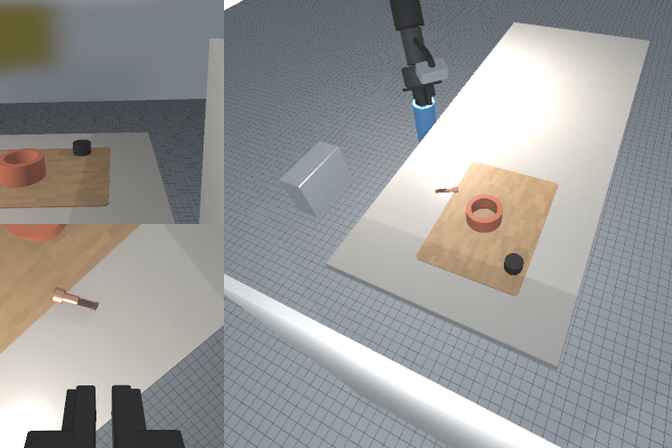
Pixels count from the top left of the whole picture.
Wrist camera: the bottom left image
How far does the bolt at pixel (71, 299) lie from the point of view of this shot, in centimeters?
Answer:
approx. 39.2 centimeters
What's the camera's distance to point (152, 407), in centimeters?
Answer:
approx. 139.5 centimeters
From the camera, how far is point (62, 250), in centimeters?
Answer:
approx. 39.2 centimeters
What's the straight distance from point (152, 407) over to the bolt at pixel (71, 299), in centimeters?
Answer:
approx. 112.8 centimeters
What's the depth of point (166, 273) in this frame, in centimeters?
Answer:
approx. 41.8 centimeters
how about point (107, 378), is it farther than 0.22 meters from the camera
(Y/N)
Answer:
Y
